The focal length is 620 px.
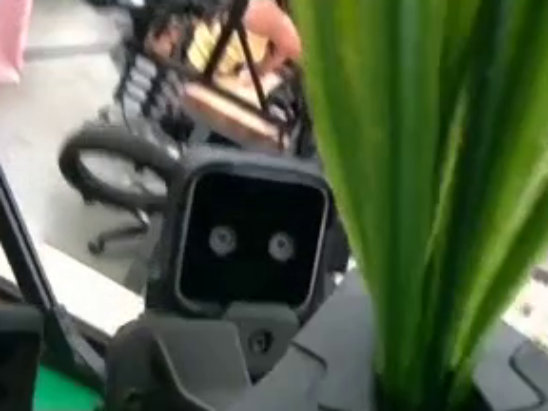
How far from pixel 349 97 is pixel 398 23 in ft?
0.034

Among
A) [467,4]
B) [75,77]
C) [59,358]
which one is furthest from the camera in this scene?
[75,77]

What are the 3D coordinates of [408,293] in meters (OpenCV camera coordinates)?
(0.016, 0.010, 0.072)

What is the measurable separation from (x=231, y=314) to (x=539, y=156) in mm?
135

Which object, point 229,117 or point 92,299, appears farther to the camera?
point 229,117

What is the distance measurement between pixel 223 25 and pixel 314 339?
7.371 ft

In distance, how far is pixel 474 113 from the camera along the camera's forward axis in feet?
0.216

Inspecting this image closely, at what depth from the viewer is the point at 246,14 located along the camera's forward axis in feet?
7.185

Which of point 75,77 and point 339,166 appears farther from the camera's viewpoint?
point 75,77

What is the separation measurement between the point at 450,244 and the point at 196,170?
0.404 ft

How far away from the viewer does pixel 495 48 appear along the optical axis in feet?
0.208

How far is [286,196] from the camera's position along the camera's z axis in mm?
193

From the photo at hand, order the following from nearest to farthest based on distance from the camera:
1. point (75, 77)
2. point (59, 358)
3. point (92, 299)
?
point (59, 358)
point (92, 299)
point (75, 77)

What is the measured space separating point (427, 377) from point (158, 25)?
2.316 m

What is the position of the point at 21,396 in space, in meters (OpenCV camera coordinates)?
(-0.065, 0.050, 0.166)

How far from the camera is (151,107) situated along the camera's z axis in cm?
226.6

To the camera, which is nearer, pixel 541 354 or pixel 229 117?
pixel 541 354

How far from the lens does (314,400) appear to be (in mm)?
62

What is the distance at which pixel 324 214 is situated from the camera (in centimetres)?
19.7

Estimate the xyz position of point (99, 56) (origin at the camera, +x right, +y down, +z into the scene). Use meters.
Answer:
(-1.371, -1.190, 4.975)

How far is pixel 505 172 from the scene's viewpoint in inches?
2.61

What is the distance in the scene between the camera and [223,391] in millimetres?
152
